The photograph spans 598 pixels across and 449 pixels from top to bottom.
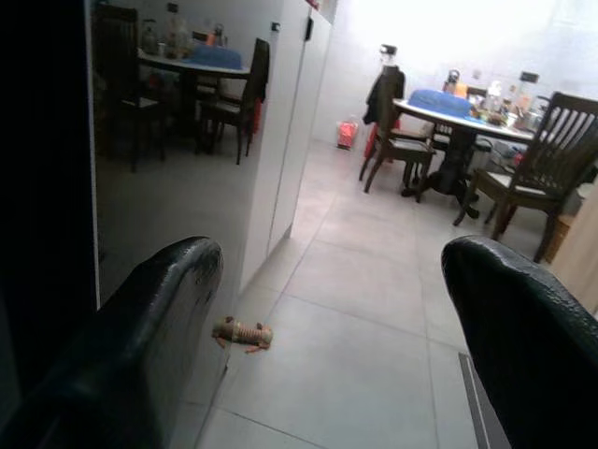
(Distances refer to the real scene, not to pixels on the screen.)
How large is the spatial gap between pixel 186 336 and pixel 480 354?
64 millimetres

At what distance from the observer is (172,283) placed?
0.236 ft

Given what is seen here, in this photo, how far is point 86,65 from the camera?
18.3 cm

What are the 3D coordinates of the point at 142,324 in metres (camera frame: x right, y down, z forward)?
(-0.026, 0.017, 0.062)

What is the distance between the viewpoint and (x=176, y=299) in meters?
0.071

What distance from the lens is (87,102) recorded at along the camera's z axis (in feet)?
0.624

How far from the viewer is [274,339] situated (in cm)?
120.3

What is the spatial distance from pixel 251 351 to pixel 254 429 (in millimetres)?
261

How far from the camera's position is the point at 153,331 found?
0.062 metres

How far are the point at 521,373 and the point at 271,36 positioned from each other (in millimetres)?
731

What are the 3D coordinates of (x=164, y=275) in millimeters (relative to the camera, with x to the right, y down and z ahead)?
(-26, 10, 73)

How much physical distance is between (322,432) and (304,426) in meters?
0.048

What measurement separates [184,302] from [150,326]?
1.3 cm

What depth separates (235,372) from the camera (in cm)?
105.8

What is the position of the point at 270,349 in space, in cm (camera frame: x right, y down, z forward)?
(-8.7, 39.0, 116.1)

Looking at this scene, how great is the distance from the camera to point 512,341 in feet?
0.237

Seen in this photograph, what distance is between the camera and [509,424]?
0.240 feet
